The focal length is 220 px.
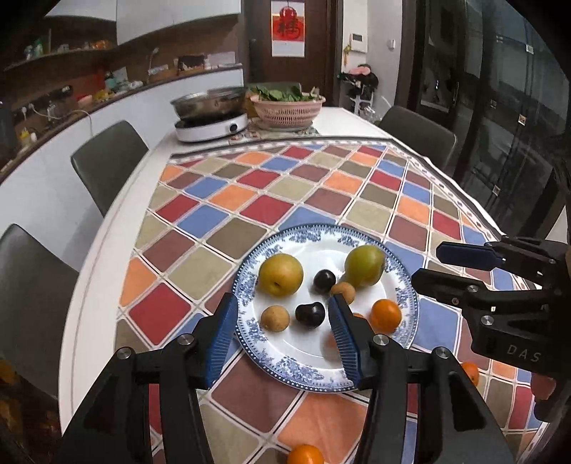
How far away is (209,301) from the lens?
24.2 cm

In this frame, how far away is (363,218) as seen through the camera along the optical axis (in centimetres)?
34.1

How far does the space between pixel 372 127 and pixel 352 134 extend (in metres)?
0.171

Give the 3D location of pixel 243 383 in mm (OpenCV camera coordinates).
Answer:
(-38, 136, 179)

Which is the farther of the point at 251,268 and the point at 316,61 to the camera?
the point at 316,61

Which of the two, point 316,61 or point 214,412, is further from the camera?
point 316,61

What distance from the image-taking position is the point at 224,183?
0.419 metres

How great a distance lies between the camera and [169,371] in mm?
60

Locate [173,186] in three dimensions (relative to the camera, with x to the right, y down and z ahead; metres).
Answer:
(-0.237, -0.123, 0.424)

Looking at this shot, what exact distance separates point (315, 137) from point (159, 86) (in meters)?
1.533

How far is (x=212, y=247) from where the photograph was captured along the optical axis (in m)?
0.301

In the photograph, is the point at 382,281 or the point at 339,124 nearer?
the point at 382,281

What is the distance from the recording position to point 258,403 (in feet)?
0.540

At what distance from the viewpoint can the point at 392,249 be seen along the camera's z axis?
29.5 cm

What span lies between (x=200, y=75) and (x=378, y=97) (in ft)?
5.238

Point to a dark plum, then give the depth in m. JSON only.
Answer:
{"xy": [309, 315], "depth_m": 0.205}

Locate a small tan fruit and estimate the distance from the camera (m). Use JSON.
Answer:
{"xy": [274, 318], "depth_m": 0.202}

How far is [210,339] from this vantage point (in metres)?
0.082

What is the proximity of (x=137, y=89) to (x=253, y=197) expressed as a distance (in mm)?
1761
